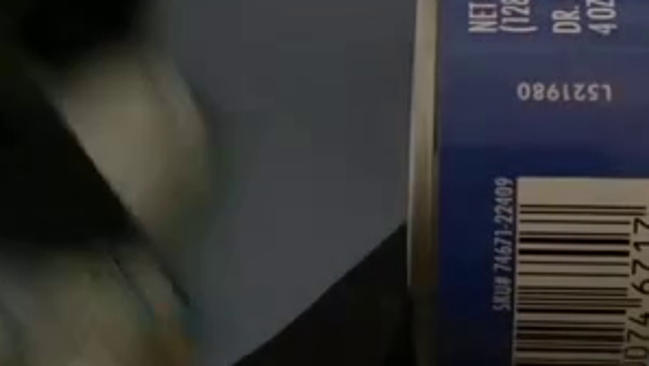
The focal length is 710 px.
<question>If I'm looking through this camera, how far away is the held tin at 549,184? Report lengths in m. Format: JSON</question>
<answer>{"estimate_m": 0.074}</answer>
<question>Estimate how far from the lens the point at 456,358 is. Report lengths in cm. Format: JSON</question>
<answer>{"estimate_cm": 8.1}</answer>
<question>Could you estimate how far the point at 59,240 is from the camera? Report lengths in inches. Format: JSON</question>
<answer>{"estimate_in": 6.2}</answer>
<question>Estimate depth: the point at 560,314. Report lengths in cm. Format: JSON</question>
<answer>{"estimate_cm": 7.7}</answer>
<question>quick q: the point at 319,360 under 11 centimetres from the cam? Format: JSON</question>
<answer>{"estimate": true}</answer>
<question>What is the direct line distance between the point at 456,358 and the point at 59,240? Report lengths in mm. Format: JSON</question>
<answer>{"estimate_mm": 104}</answer>
